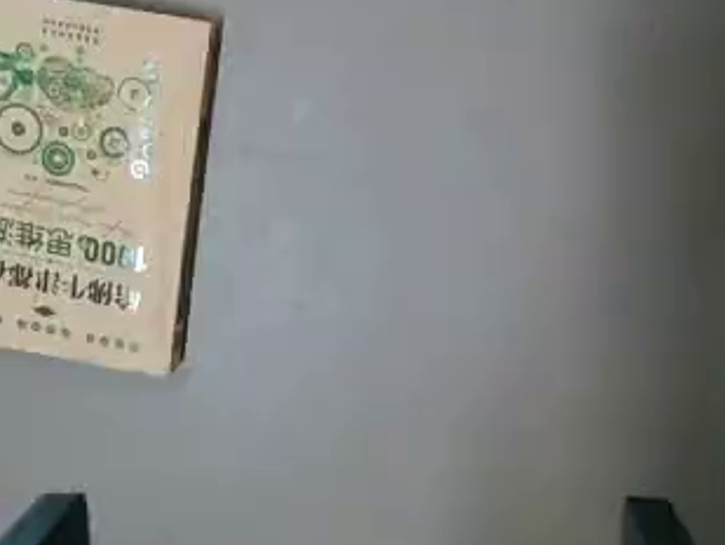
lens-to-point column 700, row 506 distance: 60.6 cm
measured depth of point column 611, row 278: 57.2 cm
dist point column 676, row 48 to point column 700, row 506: 30.2 cm
